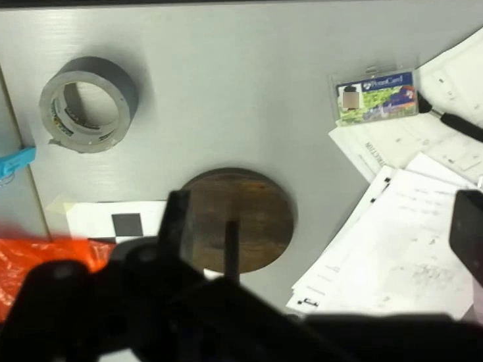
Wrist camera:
- the tape seen at 79,134 width, estimated (inches): 4.0
- the tape seen at 79,134 distance from viewpoint (inches): 22.5
- real distance the orange-red plastic bag seen at 3,257 to the tape seen at 79,134 (inches): 9.1
